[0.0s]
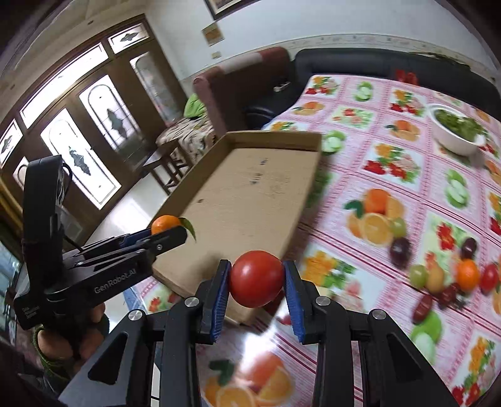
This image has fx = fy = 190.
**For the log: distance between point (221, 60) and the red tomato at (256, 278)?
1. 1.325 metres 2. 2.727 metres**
2

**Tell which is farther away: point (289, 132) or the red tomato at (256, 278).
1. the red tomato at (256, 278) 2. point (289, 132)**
2

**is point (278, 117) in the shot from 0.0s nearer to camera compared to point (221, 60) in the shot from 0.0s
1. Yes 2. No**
1

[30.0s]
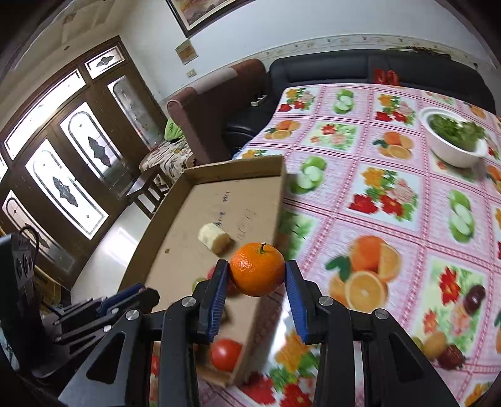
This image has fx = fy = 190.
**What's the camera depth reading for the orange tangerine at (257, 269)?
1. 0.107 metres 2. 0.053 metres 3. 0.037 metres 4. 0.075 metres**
1

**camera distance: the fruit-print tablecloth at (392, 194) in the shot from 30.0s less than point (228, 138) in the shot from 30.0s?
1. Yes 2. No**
1

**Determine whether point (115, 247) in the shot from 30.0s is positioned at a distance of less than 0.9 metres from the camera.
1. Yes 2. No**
2

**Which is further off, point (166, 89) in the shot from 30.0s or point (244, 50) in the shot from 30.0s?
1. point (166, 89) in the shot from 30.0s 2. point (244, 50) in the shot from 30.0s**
1

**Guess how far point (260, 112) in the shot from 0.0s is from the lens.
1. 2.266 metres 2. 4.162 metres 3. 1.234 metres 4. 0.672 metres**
3

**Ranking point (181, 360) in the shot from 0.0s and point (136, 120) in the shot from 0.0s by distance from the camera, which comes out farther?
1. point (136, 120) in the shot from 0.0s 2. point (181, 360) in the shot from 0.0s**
1

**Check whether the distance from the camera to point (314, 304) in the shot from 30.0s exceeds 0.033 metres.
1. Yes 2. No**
1

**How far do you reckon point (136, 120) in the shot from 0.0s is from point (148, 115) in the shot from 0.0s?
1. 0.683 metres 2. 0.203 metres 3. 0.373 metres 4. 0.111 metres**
2

